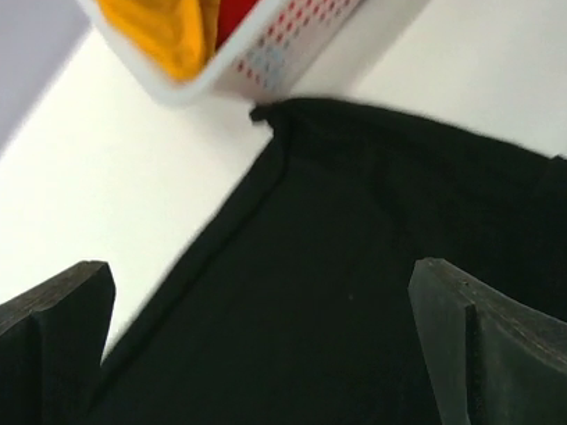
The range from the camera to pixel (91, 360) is 131 mm.
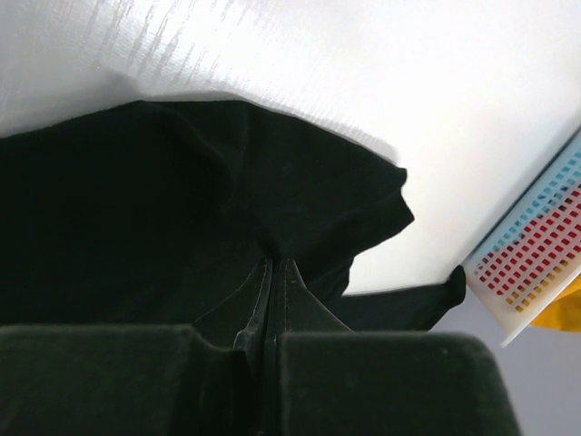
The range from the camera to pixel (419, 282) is 421 mm.
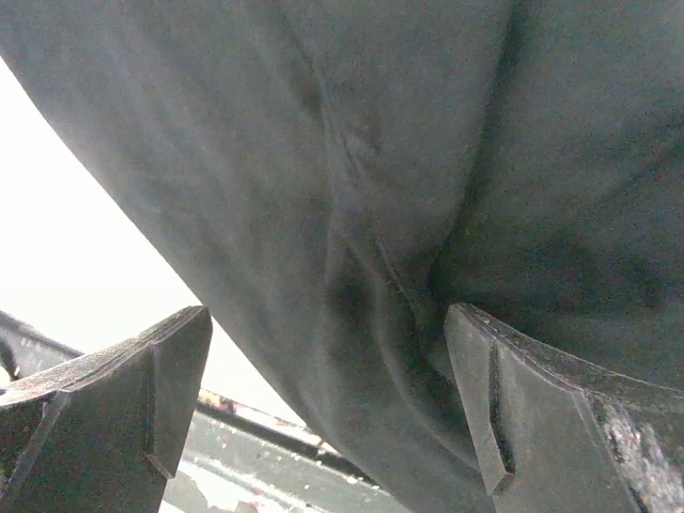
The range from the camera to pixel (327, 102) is 138 mm.
